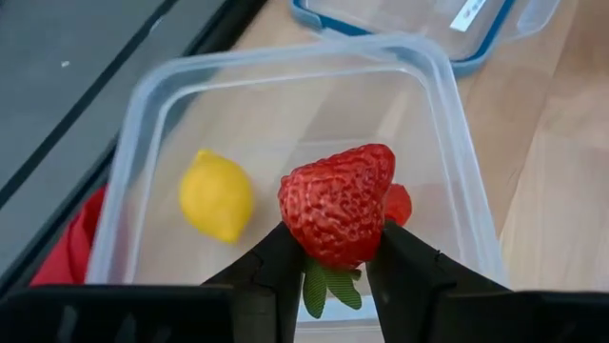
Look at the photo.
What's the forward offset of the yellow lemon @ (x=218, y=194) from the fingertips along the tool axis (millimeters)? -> approx. 57mm
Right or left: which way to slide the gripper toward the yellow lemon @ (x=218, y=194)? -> left
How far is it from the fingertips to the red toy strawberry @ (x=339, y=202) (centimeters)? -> approx. 3.8cm
